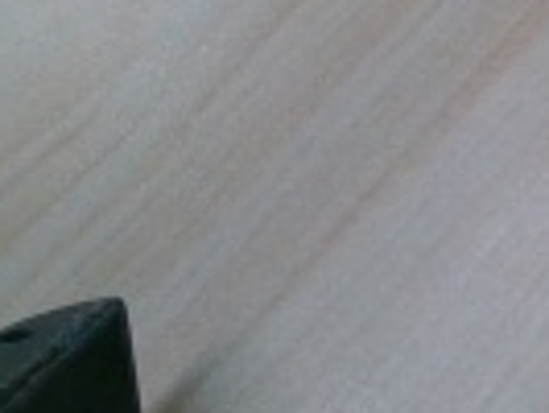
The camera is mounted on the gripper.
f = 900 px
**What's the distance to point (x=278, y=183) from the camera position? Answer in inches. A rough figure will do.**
5in

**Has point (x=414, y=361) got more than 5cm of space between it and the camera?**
yes

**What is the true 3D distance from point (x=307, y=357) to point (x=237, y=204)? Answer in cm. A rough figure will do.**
2cm

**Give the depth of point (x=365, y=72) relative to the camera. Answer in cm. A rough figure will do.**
13cm

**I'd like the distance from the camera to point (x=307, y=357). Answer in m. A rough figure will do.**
0.11m

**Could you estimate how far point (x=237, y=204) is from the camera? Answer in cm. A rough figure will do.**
12cm

